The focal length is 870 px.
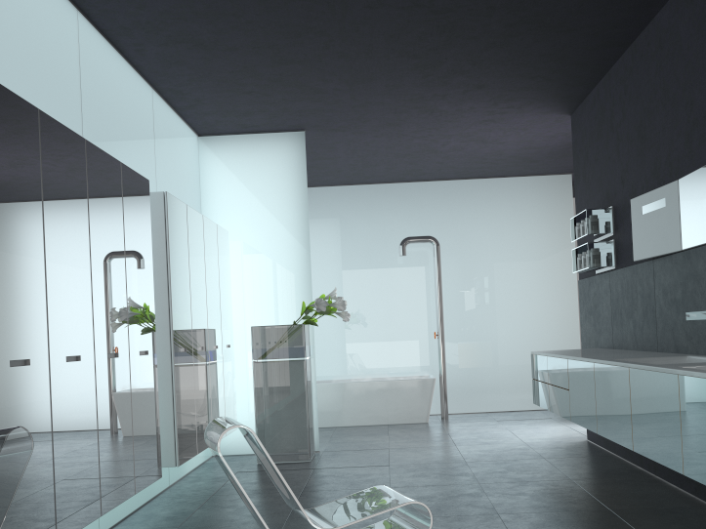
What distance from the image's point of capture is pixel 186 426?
718cm

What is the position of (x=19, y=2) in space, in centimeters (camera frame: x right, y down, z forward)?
(-200, -157, 534)

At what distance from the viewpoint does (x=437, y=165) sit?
42.2ft

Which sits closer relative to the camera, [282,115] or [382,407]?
[282,115]

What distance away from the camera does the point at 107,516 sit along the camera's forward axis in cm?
628

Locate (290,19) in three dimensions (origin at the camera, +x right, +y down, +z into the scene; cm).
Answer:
(-48, -187, 677)

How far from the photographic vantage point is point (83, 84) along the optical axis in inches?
252

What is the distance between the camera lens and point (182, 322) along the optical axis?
7.28 m

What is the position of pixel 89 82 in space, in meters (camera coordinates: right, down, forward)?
(-1.95, -1.34, 6.54)

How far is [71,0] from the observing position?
624 cm

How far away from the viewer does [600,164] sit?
8935 millimetres

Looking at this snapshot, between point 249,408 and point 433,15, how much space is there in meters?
5.20

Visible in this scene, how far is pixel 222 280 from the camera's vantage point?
30.2ft

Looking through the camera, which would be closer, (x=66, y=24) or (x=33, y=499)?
(x=33, y=499)

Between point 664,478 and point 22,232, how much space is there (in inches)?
216

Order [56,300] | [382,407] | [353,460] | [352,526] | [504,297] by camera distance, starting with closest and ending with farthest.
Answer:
[56,300] → [352,526] → [353,460] → [382,407] → [504,297]

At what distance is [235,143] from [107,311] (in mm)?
5269

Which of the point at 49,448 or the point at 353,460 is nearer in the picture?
the point at 49,448

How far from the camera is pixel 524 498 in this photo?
21.9 ft

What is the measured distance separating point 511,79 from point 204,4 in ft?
11.3

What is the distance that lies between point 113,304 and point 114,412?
68cm

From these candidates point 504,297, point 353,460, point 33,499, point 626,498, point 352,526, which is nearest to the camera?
point 33,499

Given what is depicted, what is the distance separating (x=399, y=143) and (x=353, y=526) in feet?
20.8
